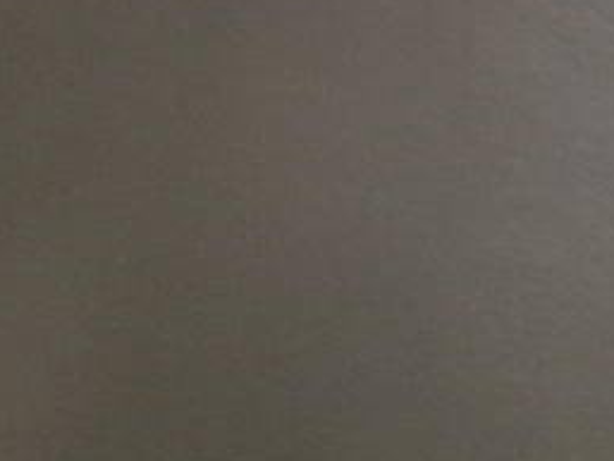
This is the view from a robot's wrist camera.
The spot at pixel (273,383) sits 36.4 centimetres from the camera.
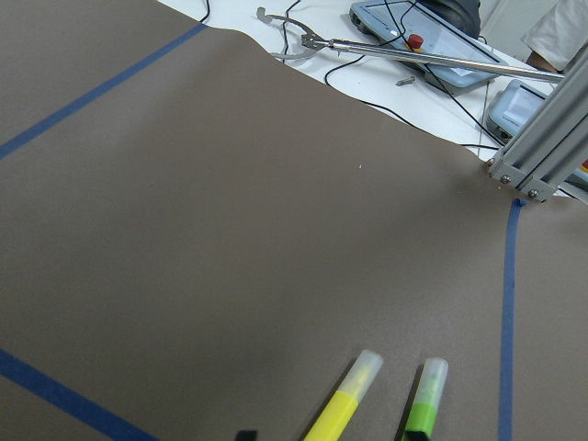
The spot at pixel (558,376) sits 37.6 centimetres from the camera.
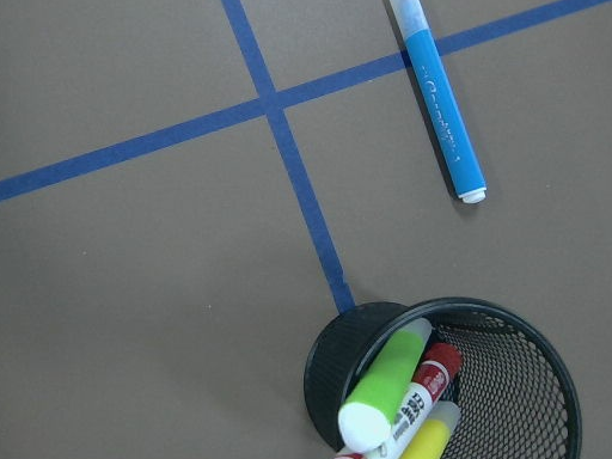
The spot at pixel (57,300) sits 27.2 centimetres from the camera.
